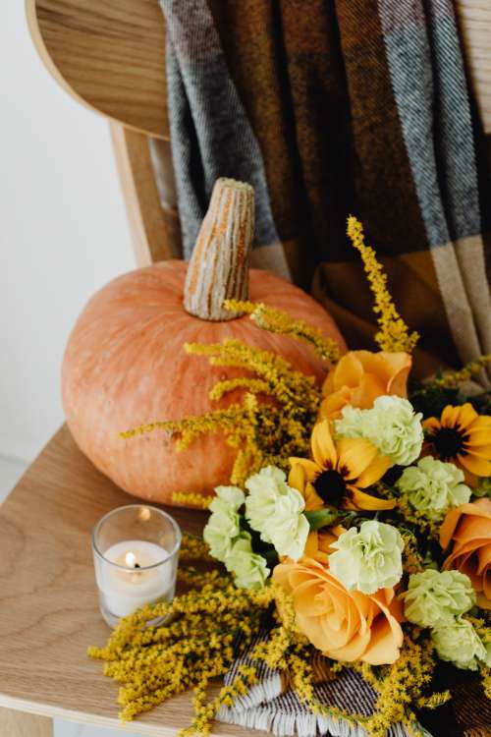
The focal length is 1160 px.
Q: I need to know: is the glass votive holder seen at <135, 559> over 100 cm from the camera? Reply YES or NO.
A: NO
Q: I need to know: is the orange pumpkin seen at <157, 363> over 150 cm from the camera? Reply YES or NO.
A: NO
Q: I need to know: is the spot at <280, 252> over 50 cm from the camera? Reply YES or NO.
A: YES
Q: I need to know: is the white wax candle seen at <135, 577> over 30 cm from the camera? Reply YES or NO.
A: YES
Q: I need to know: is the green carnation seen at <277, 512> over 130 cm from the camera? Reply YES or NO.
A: NO
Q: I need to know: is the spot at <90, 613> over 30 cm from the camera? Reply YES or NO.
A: YES
